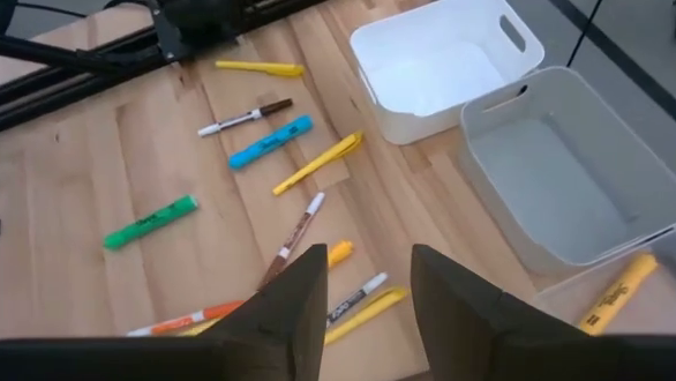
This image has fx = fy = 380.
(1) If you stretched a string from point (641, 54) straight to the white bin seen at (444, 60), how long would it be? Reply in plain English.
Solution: The Euclidean distance from point (641, 54) to the white bin seen at (444, 60) measures 1.486 m.
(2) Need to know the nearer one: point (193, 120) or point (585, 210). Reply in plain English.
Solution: In this photo, of point (193, 120) and point (585, 210), the one closer to the camera is point (585, 210).
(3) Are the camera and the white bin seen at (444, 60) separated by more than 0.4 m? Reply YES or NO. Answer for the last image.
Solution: YES
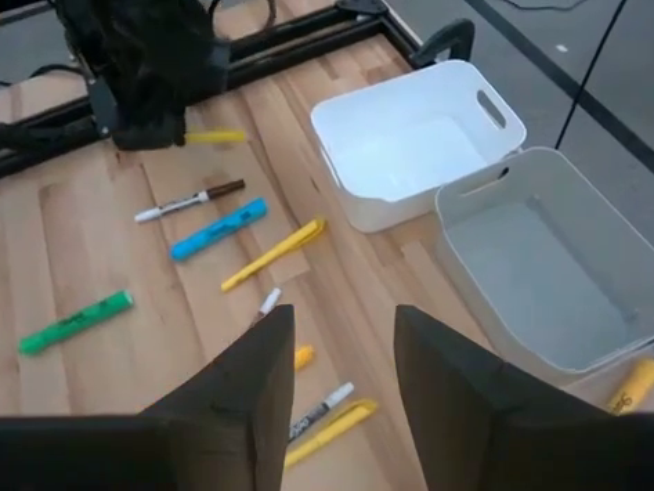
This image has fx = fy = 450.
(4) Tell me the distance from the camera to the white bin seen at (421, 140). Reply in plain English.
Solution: The distance between the lens and the white bin seen at (421, 140) is 0.556 m.
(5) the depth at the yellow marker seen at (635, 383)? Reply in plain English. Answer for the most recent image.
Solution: The picture puts the yellow marker seen at (635, 383) at a depth of 0.390 m.
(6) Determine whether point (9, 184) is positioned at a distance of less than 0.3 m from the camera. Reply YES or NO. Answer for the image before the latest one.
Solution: NO
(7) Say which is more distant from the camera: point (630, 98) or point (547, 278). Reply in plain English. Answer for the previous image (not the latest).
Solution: In terms of distance to the camera, between point (630, 98) and point (547, 278) the larger belongs to point (630, 98).
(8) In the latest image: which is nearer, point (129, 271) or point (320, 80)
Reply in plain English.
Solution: Of point (129, 271) and point (320, 80), nearest the camera position is point (129, 271).
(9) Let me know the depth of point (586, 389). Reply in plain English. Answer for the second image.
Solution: Point (586, 389) appears at a camera distance of 0.404 m.
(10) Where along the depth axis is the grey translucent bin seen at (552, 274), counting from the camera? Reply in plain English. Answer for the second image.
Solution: The distance from the camera to the grey translucent bin seen at (552, 274) comes out to 0.461 m.
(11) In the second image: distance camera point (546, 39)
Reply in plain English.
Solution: Point (546, 39) appears at a camera distance of 1.887 m.
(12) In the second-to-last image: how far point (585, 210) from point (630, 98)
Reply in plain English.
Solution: The estimated distance from point (630, 98) to point (585, 210) is 1.355 m.
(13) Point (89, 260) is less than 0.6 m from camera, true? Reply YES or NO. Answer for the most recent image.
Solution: YES
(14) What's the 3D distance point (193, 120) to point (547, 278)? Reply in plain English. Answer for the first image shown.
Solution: The 3D distance between point (193, 120) and point (547, 278) comes to 0.488 m.
